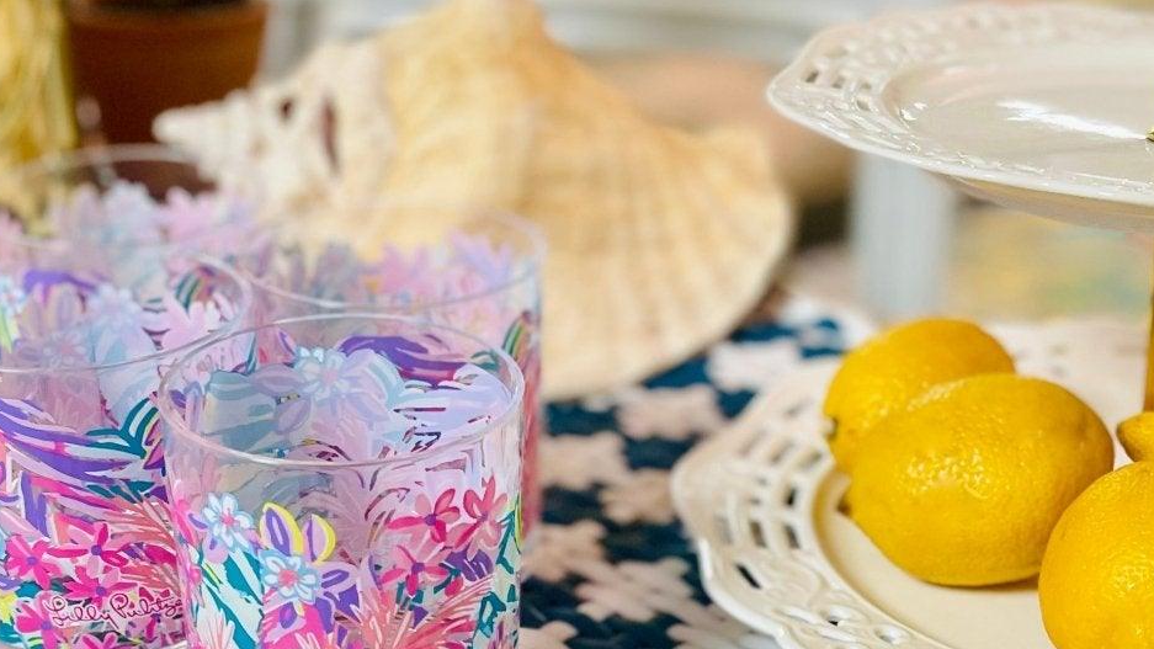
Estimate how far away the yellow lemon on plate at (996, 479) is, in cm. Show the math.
Opposite edges: (849, 468), (1111, 468)
Real size ≈ 8.2 cm
Size in the image = 1111 - 849 = 262 px
Focal length ≈ 1930 px
Depth = focal length * real size / size in the image = 1930 * 8.2 / 262 = 60.4 cm
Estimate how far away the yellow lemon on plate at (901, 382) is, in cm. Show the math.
Opposite edges: (830, 447), (1004, 347)
Real size ≈ 7.0 cm
Size in the image = sqrt((1004 - 830)^2 + (447 - 347)^2) = 201 px
Depth = focal length * real size / size in the image = 1930 * 7.0 / 201 = 67.2 cm
